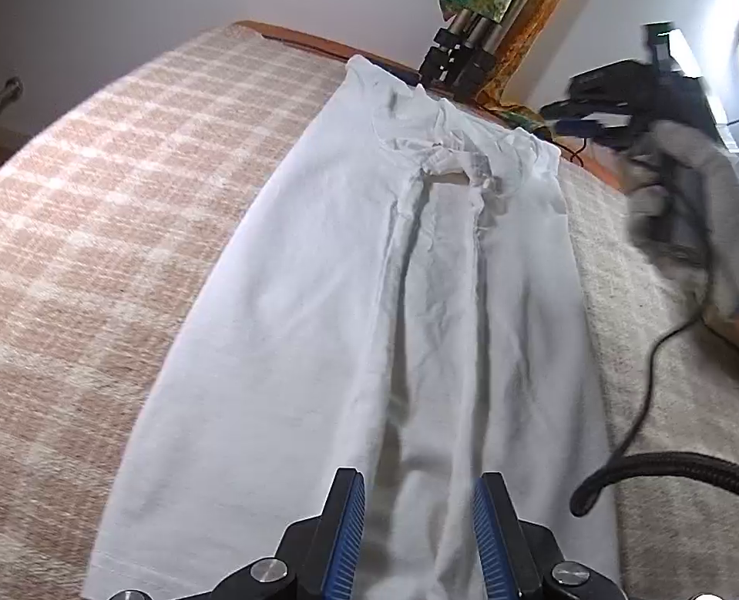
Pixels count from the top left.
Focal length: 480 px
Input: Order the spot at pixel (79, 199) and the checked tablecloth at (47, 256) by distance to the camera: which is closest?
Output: The checked tablecloth at (47, 256) is nearer.
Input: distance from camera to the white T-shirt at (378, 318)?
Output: Estimated at 24.5 centimeters.
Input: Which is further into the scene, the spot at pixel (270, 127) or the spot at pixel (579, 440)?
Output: The farther one is the spot at pixel (270, 127).
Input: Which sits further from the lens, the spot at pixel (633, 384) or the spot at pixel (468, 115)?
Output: The more distant is the spot at pixel (468, 115).
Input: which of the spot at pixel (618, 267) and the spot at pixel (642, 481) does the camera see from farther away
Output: That would be the spot at pixel (618, 267).
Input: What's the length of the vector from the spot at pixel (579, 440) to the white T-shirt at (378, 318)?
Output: I'd say 13.3 centimeters.
